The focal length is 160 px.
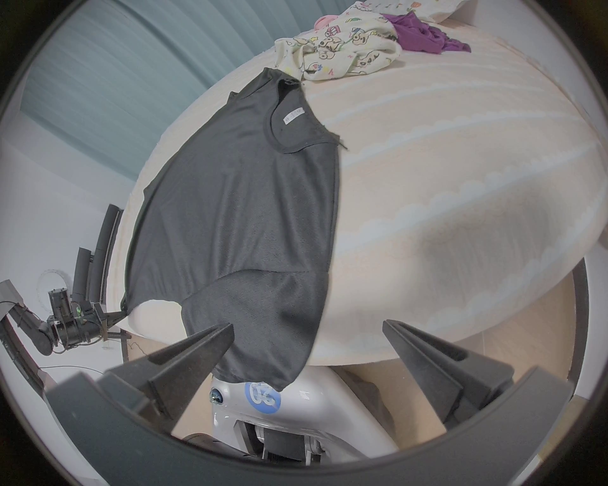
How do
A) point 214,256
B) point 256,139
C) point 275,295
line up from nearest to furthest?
point 275,295 → point 214,256 → point 256,139

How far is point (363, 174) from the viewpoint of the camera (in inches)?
5.23

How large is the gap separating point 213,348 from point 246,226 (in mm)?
120

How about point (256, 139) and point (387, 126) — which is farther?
point (256, 139)

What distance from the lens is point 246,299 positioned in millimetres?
136

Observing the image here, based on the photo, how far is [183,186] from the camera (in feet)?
0.917

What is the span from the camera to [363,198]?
0.127 m

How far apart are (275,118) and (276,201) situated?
0.522 ft

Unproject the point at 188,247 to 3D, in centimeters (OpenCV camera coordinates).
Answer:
(-16.4, 0.7, 20.6)

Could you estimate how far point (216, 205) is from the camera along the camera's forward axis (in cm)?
20.2

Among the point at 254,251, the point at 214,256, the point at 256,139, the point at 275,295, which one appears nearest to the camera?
the point at 275,295

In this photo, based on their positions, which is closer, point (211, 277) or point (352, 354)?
point (352, 354)

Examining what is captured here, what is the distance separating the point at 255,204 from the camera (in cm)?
16.7

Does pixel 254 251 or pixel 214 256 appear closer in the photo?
pixel 254 251

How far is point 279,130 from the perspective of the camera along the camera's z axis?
19.6 centimetres

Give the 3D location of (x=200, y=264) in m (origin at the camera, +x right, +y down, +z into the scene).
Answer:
(-0.126, 0.027, 0.181)

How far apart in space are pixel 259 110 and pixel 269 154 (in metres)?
0.145

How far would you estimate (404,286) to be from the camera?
0.322 feet

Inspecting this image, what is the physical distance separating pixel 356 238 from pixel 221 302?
0.139 meters

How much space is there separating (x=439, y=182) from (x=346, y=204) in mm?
80

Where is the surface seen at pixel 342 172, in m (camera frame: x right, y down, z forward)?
(0.036, -0.065, 0.142)

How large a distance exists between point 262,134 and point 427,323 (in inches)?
11.06

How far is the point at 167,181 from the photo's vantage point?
341 millimetres
